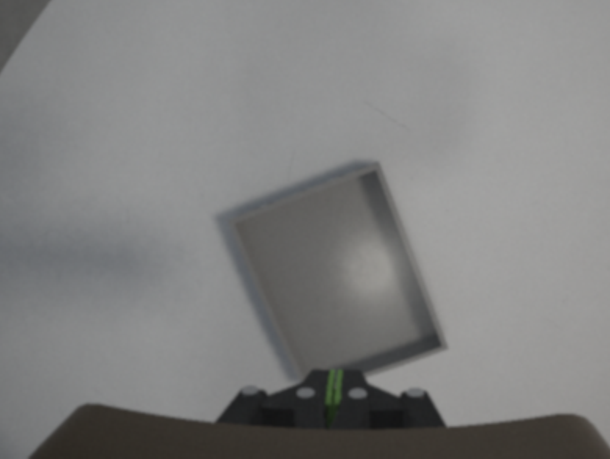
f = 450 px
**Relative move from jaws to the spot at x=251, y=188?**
left by 0.068 meters / up by 0.038 meters / forward by 0.169 meters

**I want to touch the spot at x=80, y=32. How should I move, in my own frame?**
left by 0.210 meters / up by 0.157 meters / forward by 0.173 meters

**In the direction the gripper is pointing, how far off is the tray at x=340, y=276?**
roughly 0.164 meters

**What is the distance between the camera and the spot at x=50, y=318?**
roughly 0.298 meters

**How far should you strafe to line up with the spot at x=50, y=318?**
left by 0.258 meters

